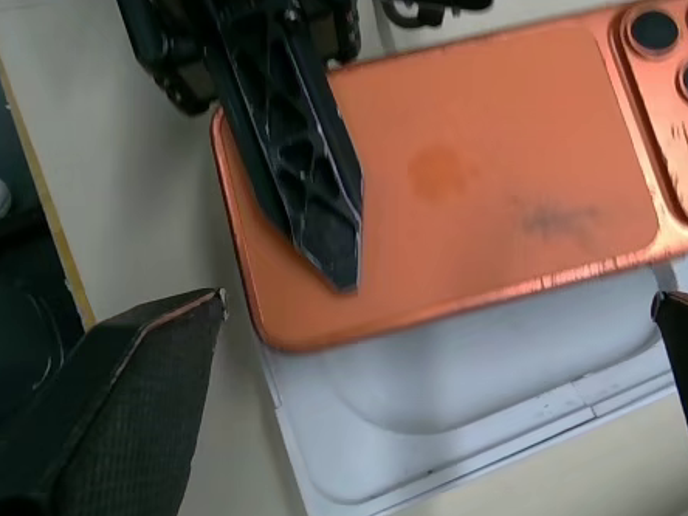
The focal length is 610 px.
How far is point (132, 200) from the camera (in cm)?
24.6
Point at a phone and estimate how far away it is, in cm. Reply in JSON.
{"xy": [540, 157], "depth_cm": 18.2}
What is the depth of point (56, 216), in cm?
23.9
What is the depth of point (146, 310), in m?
0.081
